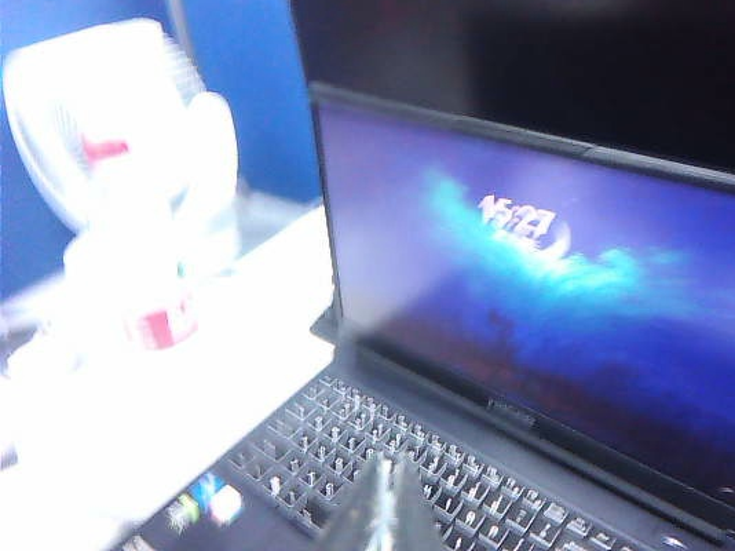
The distance separating the keyboard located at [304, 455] from the fingertips is 41.4 centimeters.
The approach depth from the fingertips to the laptop is about 23.9 centimeters.
Aligning the TCP with the laptop requires a shift to the right.
